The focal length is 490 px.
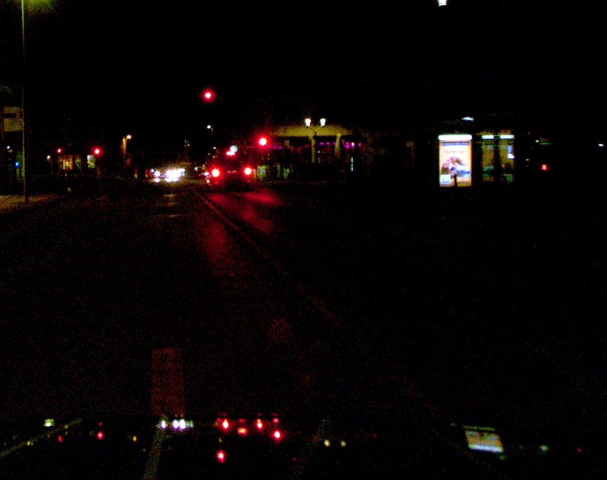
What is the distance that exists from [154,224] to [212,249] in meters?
4.19

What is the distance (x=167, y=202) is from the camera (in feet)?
61.9

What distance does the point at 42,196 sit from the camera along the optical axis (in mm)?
19943

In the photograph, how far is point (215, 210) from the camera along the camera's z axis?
15.8m

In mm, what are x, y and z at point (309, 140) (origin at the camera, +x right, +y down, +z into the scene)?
(292, -7758, 39431)

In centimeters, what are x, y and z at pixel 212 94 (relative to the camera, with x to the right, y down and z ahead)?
(-622, -989, 3247)

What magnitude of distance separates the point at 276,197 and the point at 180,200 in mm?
3944

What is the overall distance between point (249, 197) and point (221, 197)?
57.4 inches

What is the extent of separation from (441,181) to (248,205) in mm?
7169

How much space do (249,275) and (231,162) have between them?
1691cm

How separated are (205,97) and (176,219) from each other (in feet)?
70.4

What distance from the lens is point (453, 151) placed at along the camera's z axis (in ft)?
64.3

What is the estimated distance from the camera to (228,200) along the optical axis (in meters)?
19.6

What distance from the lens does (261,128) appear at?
4105cm

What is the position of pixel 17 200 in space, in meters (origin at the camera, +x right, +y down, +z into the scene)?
(-11.40, -1.37, 17.48)

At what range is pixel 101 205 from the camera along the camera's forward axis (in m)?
17.4

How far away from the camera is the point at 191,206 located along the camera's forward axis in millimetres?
17191

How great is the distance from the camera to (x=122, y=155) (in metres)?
60.2
